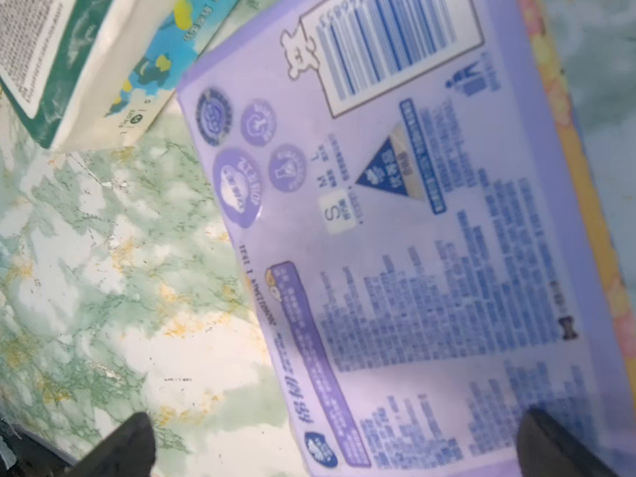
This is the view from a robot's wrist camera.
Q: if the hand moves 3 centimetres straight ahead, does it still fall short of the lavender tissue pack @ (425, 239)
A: No
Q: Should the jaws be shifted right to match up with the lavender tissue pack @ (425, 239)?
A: Yes
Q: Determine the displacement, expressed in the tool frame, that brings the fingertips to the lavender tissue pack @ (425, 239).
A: 2.3 centimetres right, 4.4 centimetres up, 1.5 centimetres forward
